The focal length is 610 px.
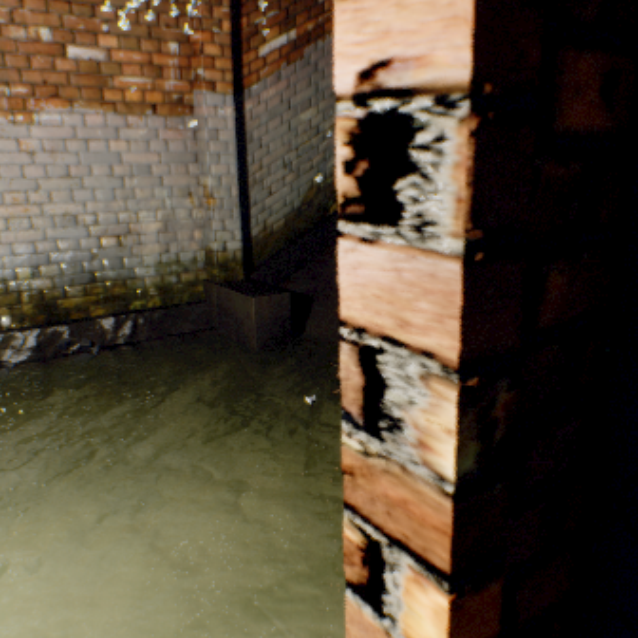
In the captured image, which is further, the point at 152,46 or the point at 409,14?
the point at 152,46

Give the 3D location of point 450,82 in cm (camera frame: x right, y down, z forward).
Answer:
(11, -18, 48)

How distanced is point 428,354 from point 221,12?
16.8 ft

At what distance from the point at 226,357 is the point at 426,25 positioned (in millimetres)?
4971

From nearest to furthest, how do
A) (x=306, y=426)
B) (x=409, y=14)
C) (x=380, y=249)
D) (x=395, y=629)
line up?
(x=409, y=14) < (x=380, y=249) < (x=395, y=629) < (x=306, y=426)

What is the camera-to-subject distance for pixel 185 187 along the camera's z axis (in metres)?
5.39

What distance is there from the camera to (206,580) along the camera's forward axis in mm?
2964

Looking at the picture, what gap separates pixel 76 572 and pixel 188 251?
3061 millimetres

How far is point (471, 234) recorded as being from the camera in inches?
19.5

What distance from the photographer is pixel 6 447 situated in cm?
411

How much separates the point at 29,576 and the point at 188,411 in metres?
1.72

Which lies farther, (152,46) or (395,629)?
(152,46)

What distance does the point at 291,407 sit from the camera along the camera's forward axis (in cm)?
469

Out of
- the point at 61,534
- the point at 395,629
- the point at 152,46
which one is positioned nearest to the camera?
the point at 395,629

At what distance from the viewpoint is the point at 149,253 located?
533 centimetres

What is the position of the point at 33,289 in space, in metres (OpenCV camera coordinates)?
(-2.17, -0.21, 4.91)

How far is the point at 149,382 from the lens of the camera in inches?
194

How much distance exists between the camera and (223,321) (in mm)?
5434

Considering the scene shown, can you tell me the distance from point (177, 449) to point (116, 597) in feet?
4.50

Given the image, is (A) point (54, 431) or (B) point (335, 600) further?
(A) point (54, 431)

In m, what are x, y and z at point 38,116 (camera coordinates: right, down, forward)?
(-2.00, -1.45, 4.69)

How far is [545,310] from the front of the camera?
62 cm

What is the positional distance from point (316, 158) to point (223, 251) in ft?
4.57
